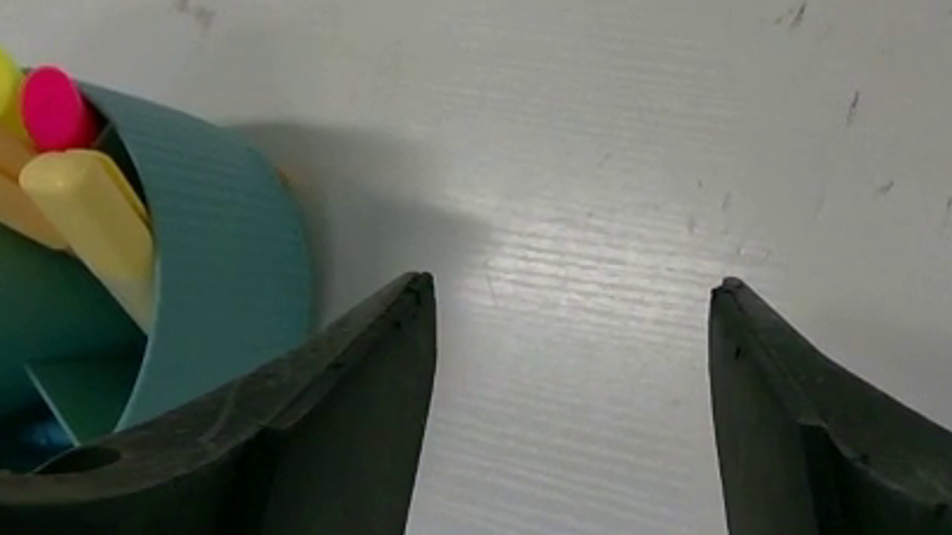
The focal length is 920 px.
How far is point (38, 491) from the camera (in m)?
0.06
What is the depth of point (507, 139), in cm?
34.1
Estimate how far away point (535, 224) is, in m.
0.33
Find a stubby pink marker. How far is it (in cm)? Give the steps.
Location: (59, 120)
Endpoints: (26, 128), (83, 96)
Size in the image = √((83 − 26)² + (128 − 96)²) = 65 px
True size ≈ 1.8 cm
Depth = focal length × true size / size in the image = 920 × 1.8 / 65 = 25.5 cm
